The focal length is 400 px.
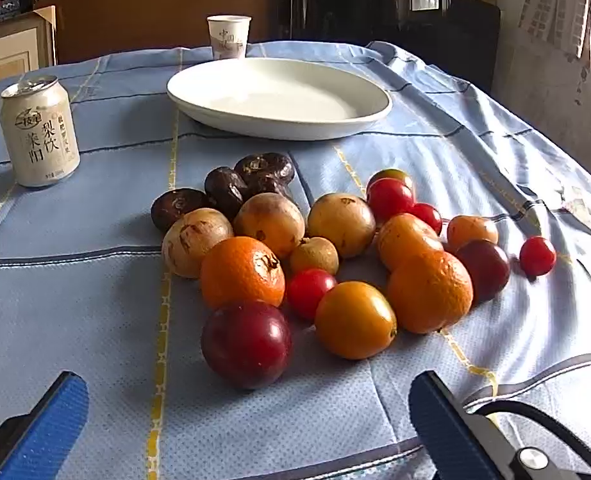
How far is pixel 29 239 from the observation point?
24.3cm

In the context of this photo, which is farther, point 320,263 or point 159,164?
point 159,164

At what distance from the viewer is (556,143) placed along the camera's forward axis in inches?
55.35

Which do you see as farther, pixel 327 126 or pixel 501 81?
pixel 501 81

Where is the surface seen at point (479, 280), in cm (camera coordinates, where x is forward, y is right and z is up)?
(22.4, 11.4, -2.3)

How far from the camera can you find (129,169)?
327mm

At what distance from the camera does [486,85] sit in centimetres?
158.2

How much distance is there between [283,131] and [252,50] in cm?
44.5

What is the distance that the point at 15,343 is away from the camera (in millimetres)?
173

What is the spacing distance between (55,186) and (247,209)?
0.197 m

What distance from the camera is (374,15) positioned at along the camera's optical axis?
1.312 metres

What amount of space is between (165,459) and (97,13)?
148.6 cm

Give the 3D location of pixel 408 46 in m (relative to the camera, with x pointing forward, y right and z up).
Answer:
(1.416, 0.474, 0.781)

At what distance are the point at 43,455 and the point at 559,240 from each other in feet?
1.246

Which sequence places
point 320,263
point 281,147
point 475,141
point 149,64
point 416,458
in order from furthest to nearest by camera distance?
point 149,64, point 475,141, point 281,147, point 320,263, point 416,458

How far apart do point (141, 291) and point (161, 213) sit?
0.061 m

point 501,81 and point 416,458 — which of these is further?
point 501,81

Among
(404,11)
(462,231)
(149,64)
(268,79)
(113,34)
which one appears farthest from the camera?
(404,11)

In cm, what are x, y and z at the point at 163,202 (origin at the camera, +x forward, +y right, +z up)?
(25.8, -9.0, 2.7)

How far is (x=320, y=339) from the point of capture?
0.184m

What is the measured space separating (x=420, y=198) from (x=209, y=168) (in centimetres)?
18.6

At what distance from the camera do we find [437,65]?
58.54 inches

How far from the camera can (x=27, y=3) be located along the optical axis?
1040mm
